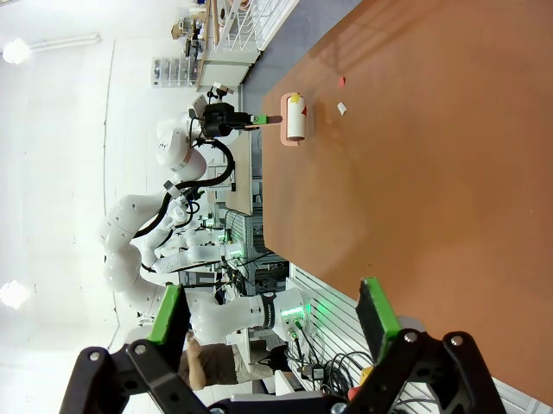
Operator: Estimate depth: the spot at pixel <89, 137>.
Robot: Close to 121.8 inches.
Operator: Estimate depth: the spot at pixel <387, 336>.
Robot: Close to 3.9 inches.
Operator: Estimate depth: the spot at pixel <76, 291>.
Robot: Close to 122.1 inches.
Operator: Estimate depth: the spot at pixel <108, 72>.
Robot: Close to 122.3 inches.
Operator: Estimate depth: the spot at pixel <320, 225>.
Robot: Close to 31.1 inches.
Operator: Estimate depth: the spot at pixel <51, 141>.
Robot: Close to 115.5 inches.
